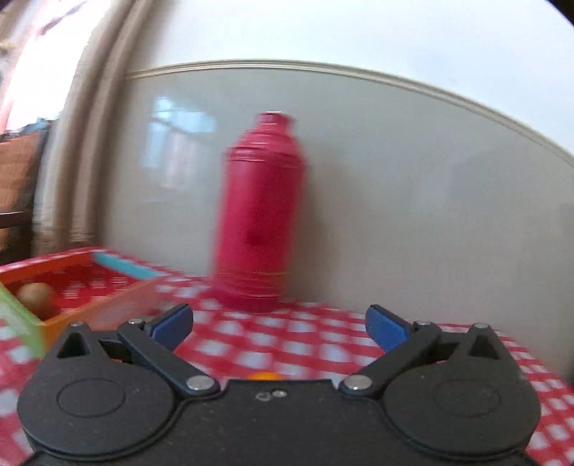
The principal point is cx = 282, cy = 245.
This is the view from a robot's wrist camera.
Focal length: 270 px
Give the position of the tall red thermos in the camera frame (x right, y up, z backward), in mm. (-32, 44, -422)
